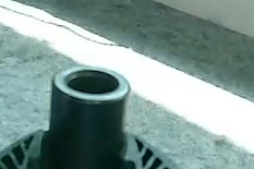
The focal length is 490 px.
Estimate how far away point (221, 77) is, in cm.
41.8
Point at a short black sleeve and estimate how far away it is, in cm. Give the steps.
Location: (88, 142)
Edge pixels: (48, 141), (123, 149)
Size in the image = sqrt((123 - 48)**2 + (149 - 141)**2) = 75 px
Real size ~ 1.8 cm
Depth = focal length * real size / size in the image = 490 * 1.8 / 75 = 11.8 cm
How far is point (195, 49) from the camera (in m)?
0.454
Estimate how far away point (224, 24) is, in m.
0.505
